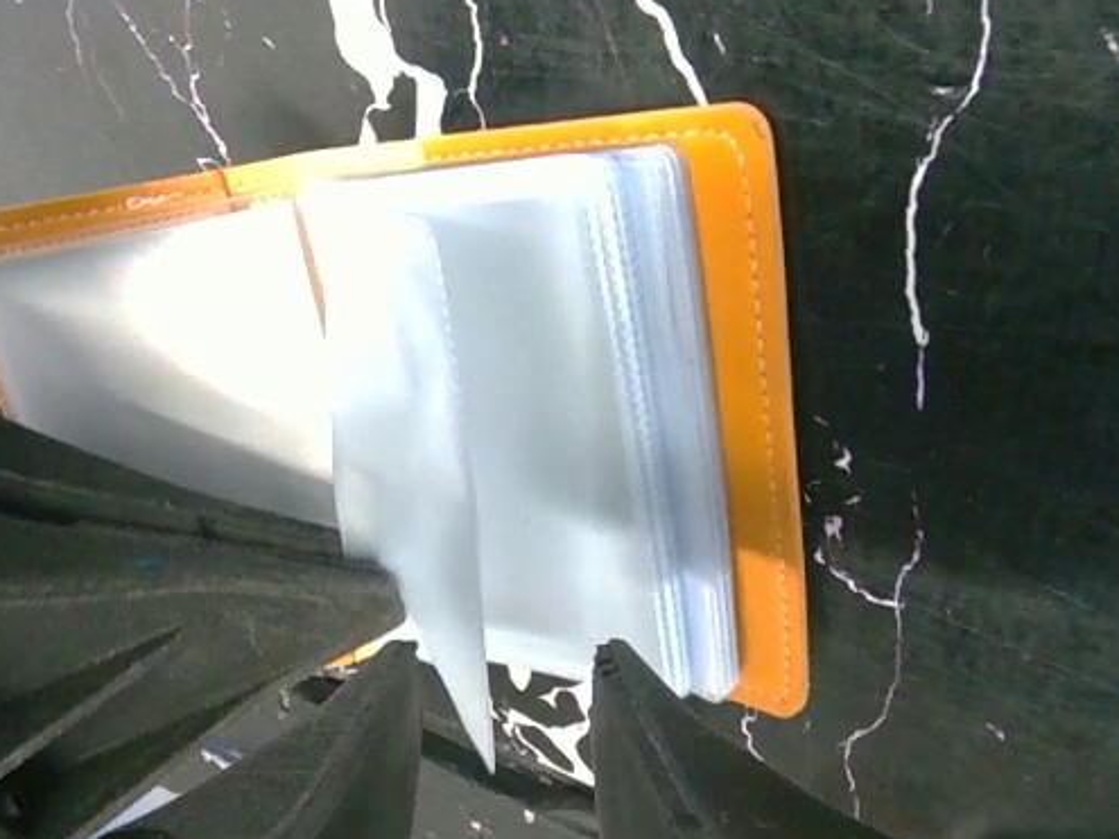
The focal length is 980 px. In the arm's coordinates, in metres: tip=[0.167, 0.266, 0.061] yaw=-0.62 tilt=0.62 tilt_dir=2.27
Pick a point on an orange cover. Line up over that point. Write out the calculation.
Orange cover: pixel (715, 134)
Where the gripper would land: (598, 549)
Offset right in the picture ≈ 0.006 m
Offset up in the picture ≈ 0.067 m
Picture right, in the arm's axes = (cos(yaw), sin(yaw)) = (cos(-0.62), sin(-0.62)) = (0.814, -0.581)
Picture up, in the arm's axes = (-sin(yaw), cos(yaw)) = (0.581, 0.814)
Move = offset right · picture right + offset up · picture up = 0.006 · (0.814, -0.581) + 0.067 · (0.581, 0.814) = (0.044, 0.051) m
Goal = tip + move = (0.167, 0.266) + (0.044, 0.051) = (0.211, 0.317) m
Distance to move = √(0.044² + 0.051²) = 0.067 m
Already lined up (within 0.02 m)? 0.067 ≥ 0.02, so no
